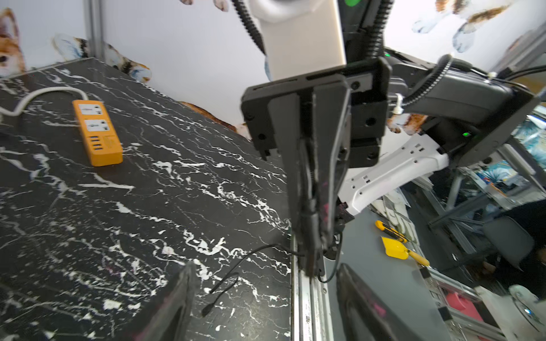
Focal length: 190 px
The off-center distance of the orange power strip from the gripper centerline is 12.8 inches to the left.
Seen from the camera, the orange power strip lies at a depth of 14.8 inches.
